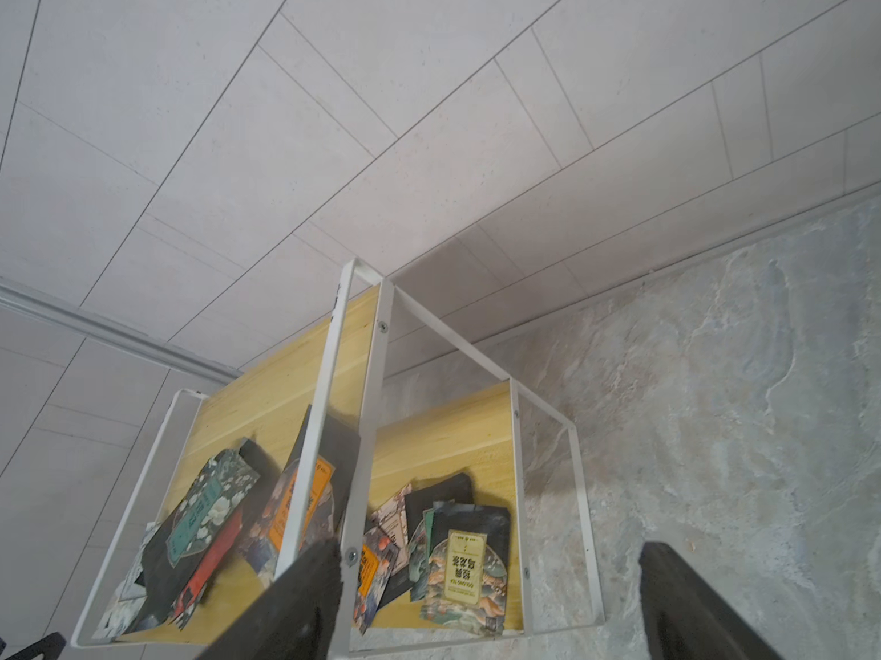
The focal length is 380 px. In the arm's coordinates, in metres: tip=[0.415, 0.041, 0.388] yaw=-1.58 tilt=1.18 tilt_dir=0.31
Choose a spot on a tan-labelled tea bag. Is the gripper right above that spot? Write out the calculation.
Tan-labelled tea bag: at (464, 567)
Going straight down, the gripper lands at: (747, 610)
Offset right in the image ≈ -0.178 m
Offset up in the image ≈ 0.025 m
Image right, in the arm's axes = (cos(yaw), sin(yaw)) = (cos(-1.58), sin(-1.58)) = (-0.009, -1.000)
Image up, in the arm's axes = (-sin(yaw), cos(yaw)) = (1.000, -0.009)
Move = offset right × image right + offset up × image up = -0.178 × (-0.009, -1.000) + 0.025 × (1.000, -0.009) = (0.027, 0.178) m
Goal = tip + move = (0.415, 0.041) + (0.027, 0.178) = (0.442, 0.219) m
Length of the move = √(0.027² + 0.178²) = 0.180 m
Lined up (within 0.02 m)? 0.180 ≥ 0.02, so no
